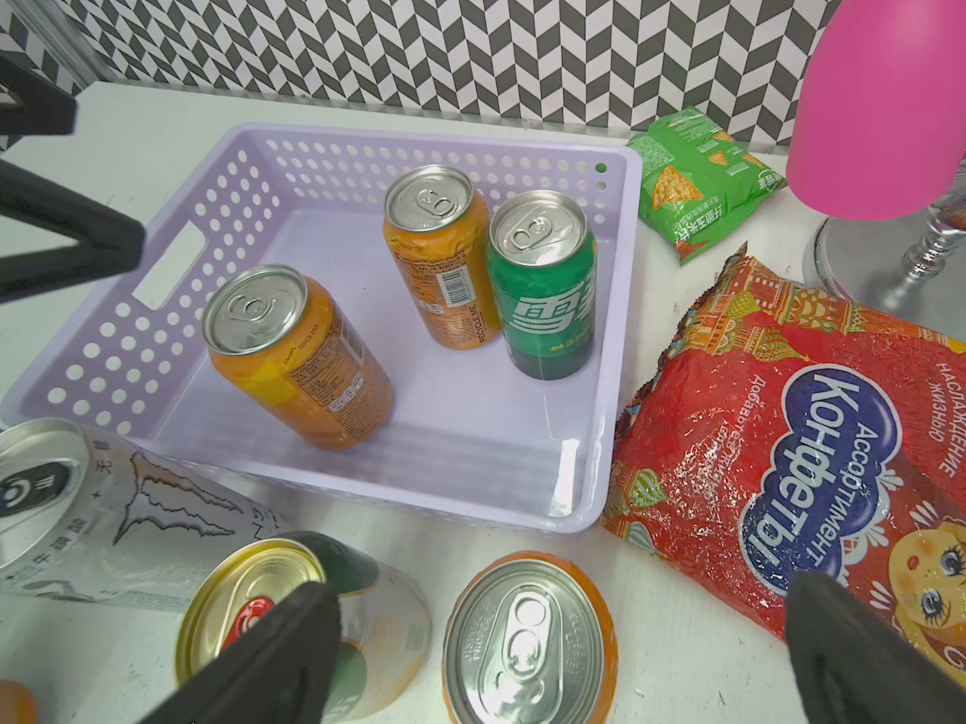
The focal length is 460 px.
[INFO] depth at the lavender basket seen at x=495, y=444: 313 millimetres
[INFO] closer to gripper tips (the green can seen at x=542, y=243, the green bag seen at x=704, y=182): The green can
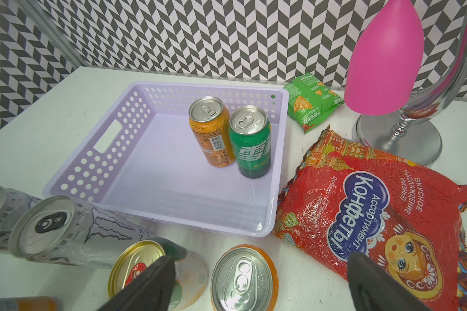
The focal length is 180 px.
[INFO] depth at the red bag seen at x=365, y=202: 255 millimetres
[INFO] closer to gripper tips (the lavender basket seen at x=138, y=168, the green can seen at x=249, y=124): The green can
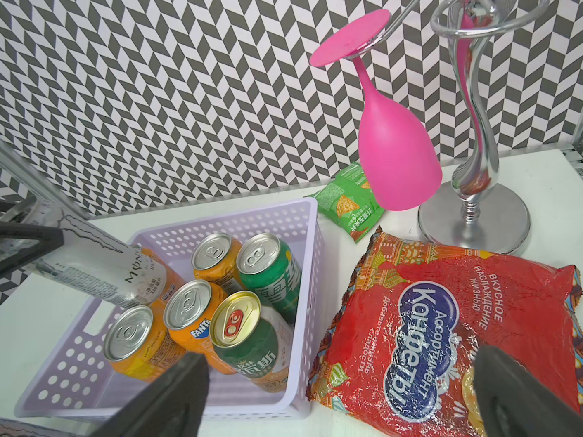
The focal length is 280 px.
[INFO] depth at the green snack bag seen at x=345, y=198: 468 millimetres
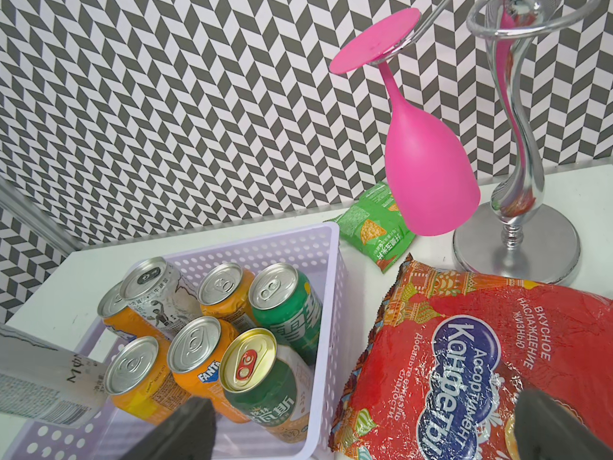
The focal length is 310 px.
[INFO] depth at the red snack bag seen at x=472, y=338: 297 millimetres
